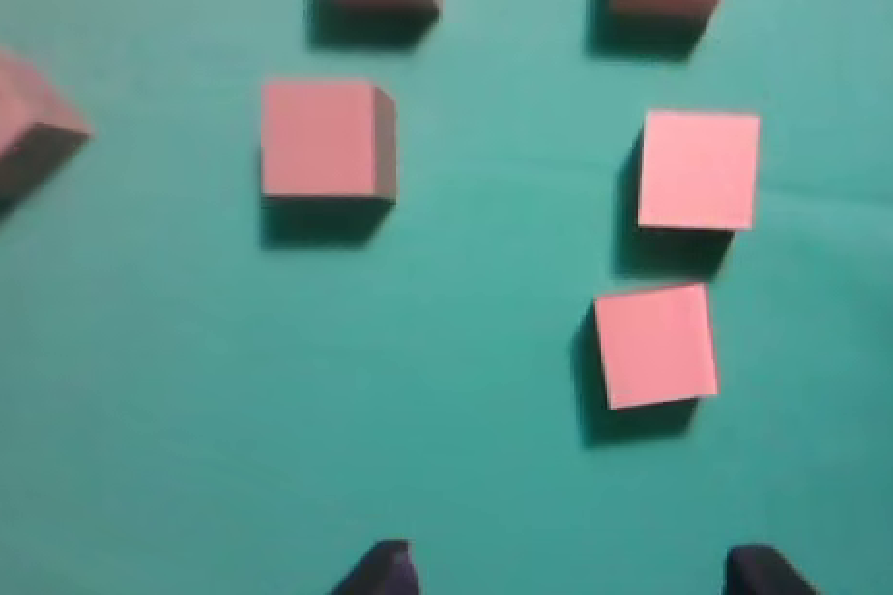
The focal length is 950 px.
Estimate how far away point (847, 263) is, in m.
0.277
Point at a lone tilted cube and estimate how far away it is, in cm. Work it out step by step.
Position in the image: (0, 114)
Edge pixels: (21, 60), (21, 196)
Size in the image = 196 - 60 = 136 px
Physical size ≈ 3.8 cm
Depth = focal length · physical size / size in the image = 950 · 3.8 / 136 = 26.5 cm
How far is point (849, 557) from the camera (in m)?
0.281
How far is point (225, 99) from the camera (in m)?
0.277
